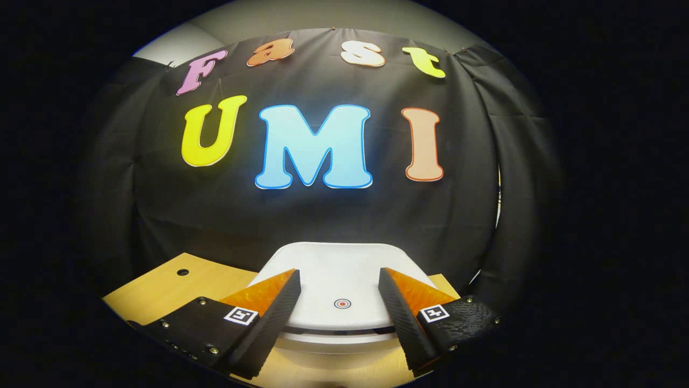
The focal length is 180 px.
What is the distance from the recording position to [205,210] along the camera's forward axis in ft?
1.54

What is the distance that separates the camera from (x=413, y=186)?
52.2 centimetres

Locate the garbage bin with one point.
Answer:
(344,323)

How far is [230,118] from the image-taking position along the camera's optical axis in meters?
0.43

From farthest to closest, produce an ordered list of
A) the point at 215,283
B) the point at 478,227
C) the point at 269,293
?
the point at 478,227 → the point at 215,283 → the point at 269,293

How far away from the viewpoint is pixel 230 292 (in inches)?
14.32

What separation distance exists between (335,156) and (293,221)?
25.4 centimetres

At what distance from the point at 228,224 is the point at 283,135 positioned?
0.38 metres

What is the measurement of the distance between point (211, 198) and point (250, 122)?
32.1cm

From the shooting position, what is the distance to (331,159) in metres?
0.48

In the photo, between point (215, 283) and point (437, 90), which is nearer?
point (215, 283)

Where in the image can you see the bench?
(178,291)

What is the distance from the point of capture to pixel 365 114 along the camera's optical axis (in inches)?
18.55

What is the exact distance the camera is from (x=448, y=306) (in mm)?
64

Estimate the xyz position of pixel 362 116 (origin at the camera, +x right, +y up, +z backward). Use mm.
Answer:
(62, 285, -471)

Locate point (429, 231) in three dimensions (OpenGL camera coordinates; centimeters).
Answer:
(31.1, -13.5, -54.9)

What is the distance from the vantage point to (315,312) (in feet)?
0.36

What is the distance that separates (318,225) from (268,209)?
0.547 feet

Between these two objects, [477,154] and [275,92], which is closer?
[275,92]
